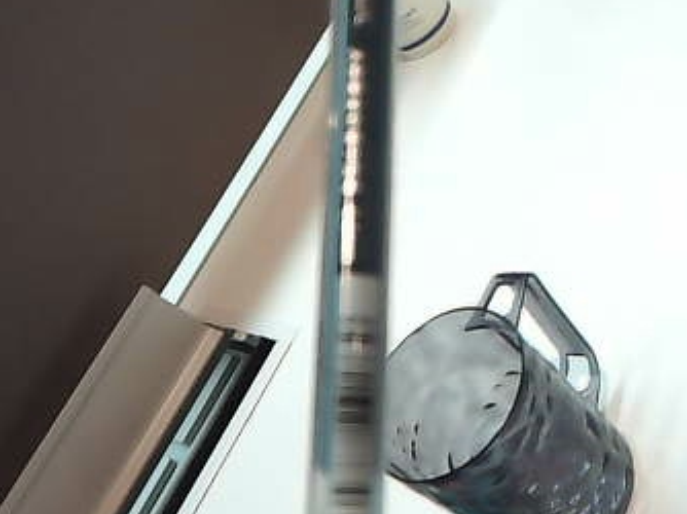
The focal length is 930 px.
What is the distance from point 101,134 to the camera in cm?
67.1

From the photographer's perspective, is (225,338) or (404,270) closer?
(404,270)

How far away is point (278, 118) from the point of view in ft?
2.54

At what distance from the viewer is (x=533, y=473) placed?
1.145 feet

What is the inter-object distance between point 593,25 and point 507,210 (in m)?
0.14

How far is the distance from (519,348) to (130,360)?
1.245 ft

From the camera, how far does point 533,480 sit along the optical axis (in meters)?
0.35

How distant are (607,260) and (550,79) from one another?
16.5cm

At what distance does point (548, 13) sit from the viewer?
0.63 m

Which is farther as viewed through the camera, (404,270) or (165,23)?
(165,23)

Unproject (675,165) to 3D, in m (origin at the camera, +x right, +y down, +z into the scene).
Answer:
(0.175, -0.049, 0.479)

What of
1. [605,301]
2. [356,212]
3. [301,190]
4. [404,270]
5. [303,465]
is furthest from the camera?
[301,190]

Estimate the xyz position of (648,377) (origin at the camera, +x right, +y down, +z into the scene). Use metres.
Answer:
(0.140, 0.056, 0.418)

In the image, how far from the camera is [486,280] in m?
0.53

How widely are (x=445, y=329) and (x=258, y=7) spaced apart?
0.43 meters

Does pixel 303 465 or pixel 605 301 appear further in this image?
pixel 303 465

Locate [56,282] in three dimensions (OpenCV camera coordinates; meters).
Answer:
(-0.194, 0.018, 0.661)

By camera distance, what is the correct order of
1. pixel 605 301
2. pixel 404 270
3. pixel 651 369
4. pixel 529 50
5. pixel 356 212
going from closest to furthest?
pixel 356 212, pixel 651 369, pixel 605 301, pixel 404 270, pixel 529 50

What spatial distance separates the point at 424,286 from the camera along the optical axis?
557mm

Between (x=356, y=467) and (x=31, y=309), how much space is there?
1.975 feet

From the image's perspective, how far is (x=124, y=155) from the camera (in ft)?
2.24

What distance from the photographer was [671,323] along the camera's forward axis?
1.398ft

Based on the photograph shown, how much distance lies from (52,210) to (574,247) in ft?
1.17
